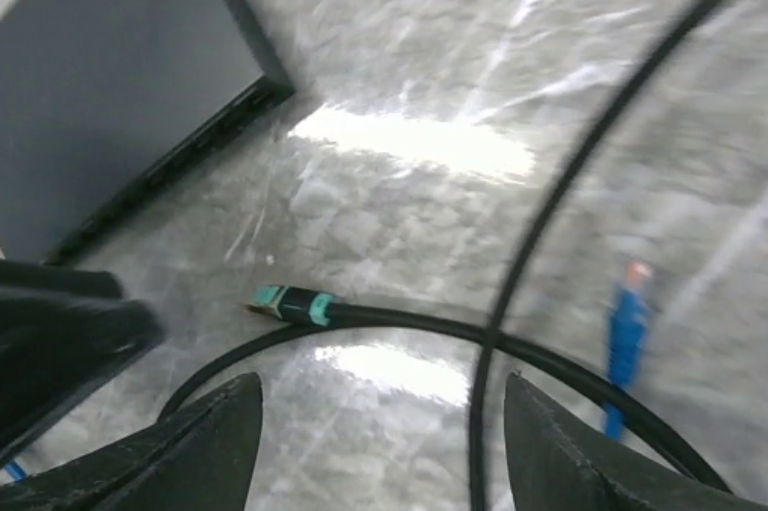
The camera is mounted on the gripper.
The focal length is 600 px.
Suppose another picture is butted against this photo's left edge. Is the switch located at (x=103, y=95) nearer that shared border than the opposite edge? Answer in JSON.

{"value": "yes"}

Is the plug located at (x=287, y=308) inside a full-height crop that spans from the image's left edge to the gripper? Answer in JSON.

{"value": "yes"}

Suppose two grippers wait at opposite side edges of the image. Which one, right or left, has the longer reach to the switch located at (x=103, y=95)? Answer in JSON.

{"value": "right"}

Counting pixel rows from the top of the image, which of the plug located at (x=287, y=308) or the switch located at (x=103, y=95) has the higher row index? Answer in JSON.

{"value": "the plug"}

